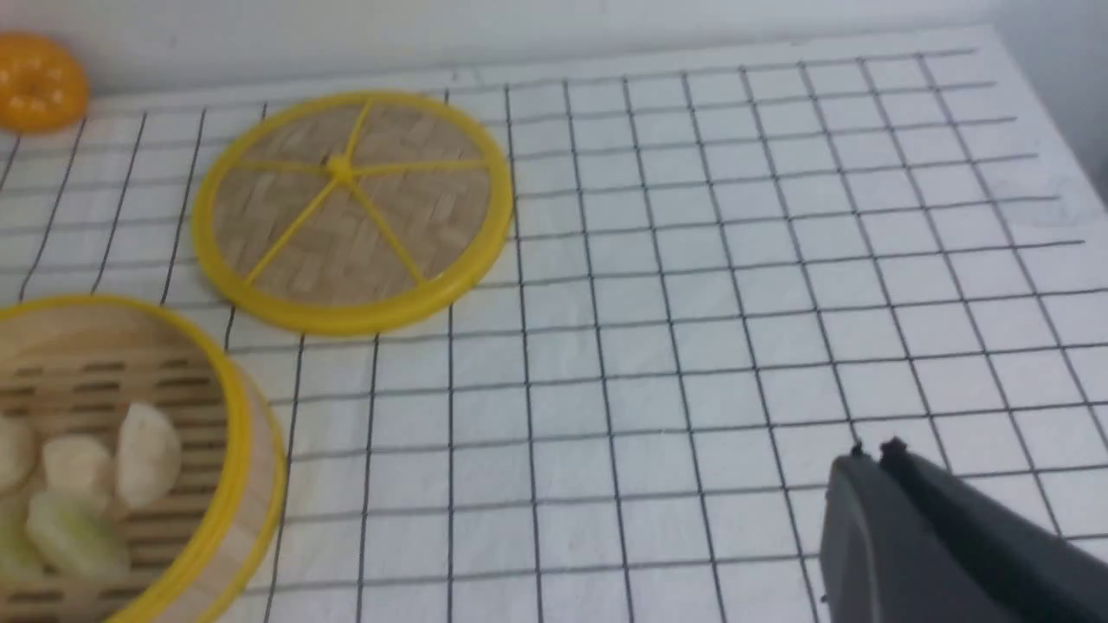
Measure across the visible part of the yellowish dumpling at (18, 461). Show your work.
True span ≈ 3.6 cm
Opposite edges: (18, 420), (18, 485)
Span in the image = 485 - 420 = 65 px
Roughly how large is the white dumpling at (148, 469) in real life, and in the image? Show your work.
True span ≈ 5.7 cm
Opposite edges: (147, 505), (151, 405)
Span in the image = √((151 - 147)² + (505 - 405)²) = 100 px
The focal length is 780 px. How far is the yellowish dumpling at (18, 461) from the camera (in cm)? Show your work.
Distance from the camera = focal length × true span / span in the image = 780 × 3.6 / 65 = 43.2 cm
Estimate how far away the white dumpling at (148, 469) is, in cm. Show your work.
Distance from the camera = focal length × true span / span in the image = 780 × 5.7 / 100 = 44.5 cm
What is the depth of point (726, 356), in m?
0.493
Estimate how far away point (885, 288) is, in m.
0.514
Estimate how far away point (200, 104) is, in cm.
63.2
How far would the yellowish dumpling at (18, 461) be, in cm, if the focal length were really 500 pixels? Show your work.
Distance from the camera = focal length × true span / span in the image = 500 × 3.6 / 65 = 27.7 cm
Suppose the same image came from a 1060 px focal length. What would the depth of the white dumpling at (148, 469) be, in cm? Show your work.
Distance from the camera = focal length × true span / span in the image = 1060 × 5.7 / 100 = 60.4 cm
